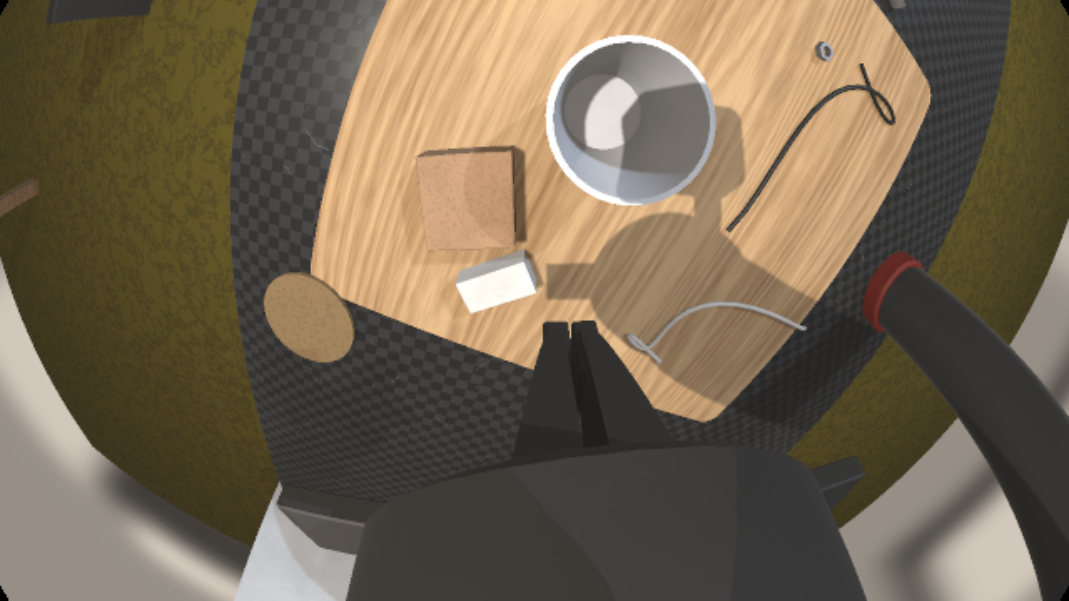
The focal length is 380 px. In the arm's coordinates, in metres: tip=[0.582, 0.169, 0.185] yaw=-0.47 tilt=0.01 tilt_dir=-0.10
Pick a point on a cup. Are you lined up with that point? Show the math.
Cup: at (630, 121)
Going straight down, the gripper lands at: (547, 202)
Gap right in the image ≈ 0.052 m
Gap up in the image ≈ 0.055 m
Image right, in the arm's axes = (cos(yaw), sin(yaw)) = (cos(-0.47), sin(-0.47)) = (0.892, -0.453)
Image up, in the arm's axes = (-sin(yaw), cos(yaw)) = (0.453, 0.892)
Move = gap right × image right + gap up × image up = 0.052 × (0.892, -0.453) + 0.055 × (0.453, 0.892) = (0.071, 0.026) m
Target = tip + move = (0.582, 0.169) + (0.071, 0.026) = (0.653, 0.195) m
Distance to move = √(0.071² + 0.026²) = 0.076 m
Lined up (within 0.02 m)? 0.076 ≥ 0.02, so no
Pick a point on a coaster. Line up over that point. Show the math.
Coaster: at (309, 316)
Going straight down, the gripper lands at: (547, 202)
Gap right in the image ≈ -0.198 m
Gap up in the image ≈ -0.084 m
Image right, in the arm's axes = (cos(yaw), sin(yaw)) = (cos(-0.47), sin(-0.47)) = (0.892, -0.453)
Image up, in the arm's axes = (-sin(yaw), cos(yaw)) = (0.453, 0.892)
Move = gap right × image right + gap up × image up = -0.198 × (0.892, -0.453) + (-0.084) × (0.453, 0.892) = (-0.215, 0.015) m
Target = tip + move = (0.582, 0.169) + (-0.215, 0.015) = (0.367, 0.184) m
Distance to move = √((-0.215)² + 0.015²) = 0.216 m
Already lined up (within 0.02 m)? 0.216 ≥ 0.02, so no
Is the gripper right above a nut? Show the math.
Nut: at (820, 50)
Going straight down, the gripper lands at: (547, 202)
Gap right in the image ≈ 0.194 m
Gap up in the image ≈ 0.129 m
Image right, in the arm's axes = (cos(yaw), sin(yaw)) = (cos(-0.47), sin(-0.47)) = (0.892, -0.453)
Image up, in the arm's axes = (-sin(yaw), cos(yaw)) = (0.453, 0.892)
Move = gap right × image right + gap up × image up = 0.194 × (0.892, -0.453) + 0.129 × (0.453, 0.892) = (0.231, 0.027) m
Target = tip + move = (0.582, 0.169) + (0.231, 0.027) = (0.813, 0.196) m
Distance to move = √(0.231² + 0.027²) = 0.233 m
Lined up (within 0.02 m)? 0.233 ≥ 0.02, so no
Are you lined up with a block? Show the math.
Block: at (496, 281)
Going straight down, the gripper lands at: (547, 202)
Gap right in the image ≈ -0.034 m
Gap up in the image ≈ -0.046 m
Image right, in the arm's axes = (cos(yaw), sin(yaw)) = (cos(-0.47), sin(-0.47)) = (0.892, -0.453)
Image up, in the arm's axes = (-sin(yaw), cos(yaw)) = (0.453, 0.892)
Move = gap right × image right + gap up × image up = -0.034 × (0.892, -0.453) + (-0.046) × (0.453, 0.892) = (-0.051, -0.026) m
Target = tip + move = (0.582, 0.169) + (-0.051, -0.026) = (0.531, 0.143) m
Distance to move = √((-0.051)² + (-0.026)²) = 0.057 m
Lined up (within 0.02 m)? 0.057 ≥ 0.02, so no
